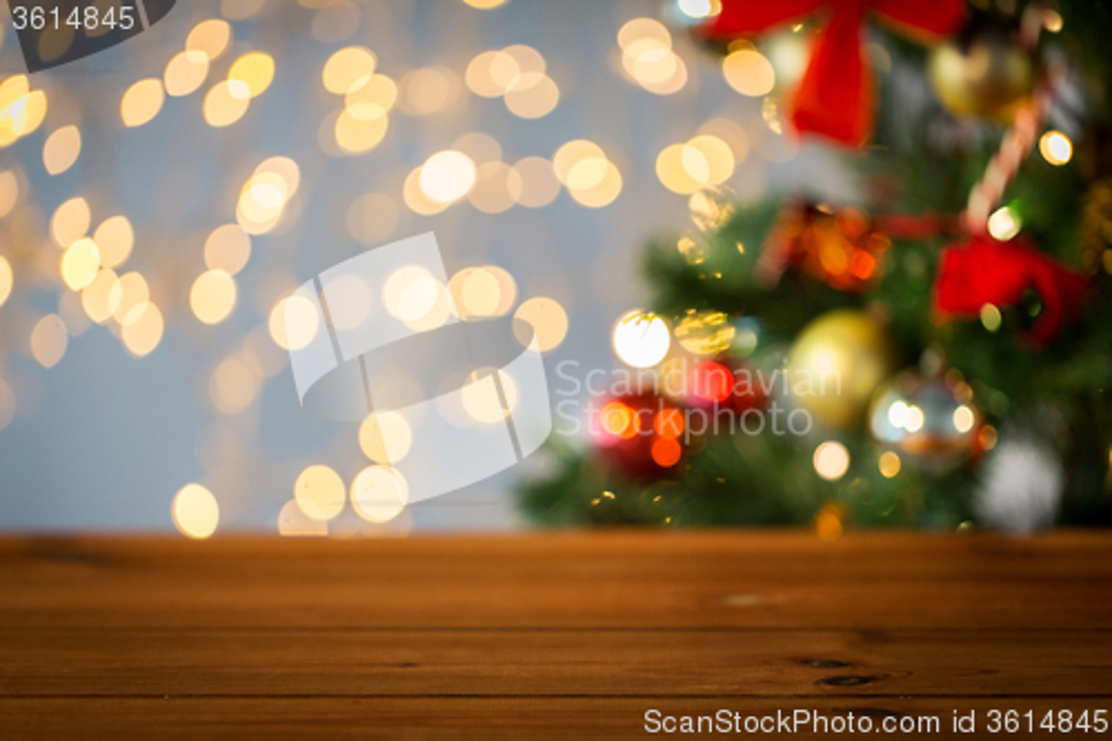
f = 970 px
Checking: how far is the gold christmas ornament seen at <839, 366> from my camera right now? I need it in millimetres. 516 millimetres
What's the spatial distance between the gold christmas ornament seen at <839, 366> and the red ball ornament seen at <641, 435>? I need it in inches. 5.4 inches
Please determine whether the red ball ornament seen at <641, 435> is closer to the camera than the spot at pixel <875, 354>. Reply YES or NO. NO
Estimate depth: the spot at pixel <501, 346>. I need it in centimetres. 68.7 centimetres
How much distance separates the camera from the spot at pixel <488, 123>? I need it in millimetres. 883 millimetres
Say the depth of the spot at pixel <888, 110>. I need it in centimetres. 56.6 centimetres
